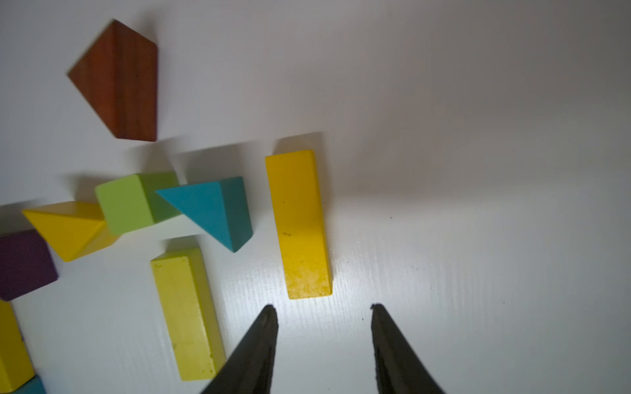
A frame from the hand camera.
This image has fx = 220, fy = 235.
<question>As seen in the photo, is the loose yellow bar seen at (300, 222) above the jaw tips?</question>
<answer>Yes</answer>
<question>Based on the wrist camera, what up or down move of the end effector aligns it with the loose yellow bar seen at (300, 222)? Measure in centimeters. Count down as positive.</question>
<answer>-0.8</answer>
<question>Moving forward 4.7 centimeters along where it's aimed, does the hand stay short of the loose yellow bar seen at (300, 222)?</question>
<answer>Yes</answer>
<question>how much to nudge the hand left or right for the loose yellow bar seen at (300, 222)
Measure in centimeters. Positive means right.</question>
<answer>-1.4</answer>
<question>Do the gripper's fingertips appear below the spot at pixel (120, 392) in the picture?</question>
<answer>No</answer>
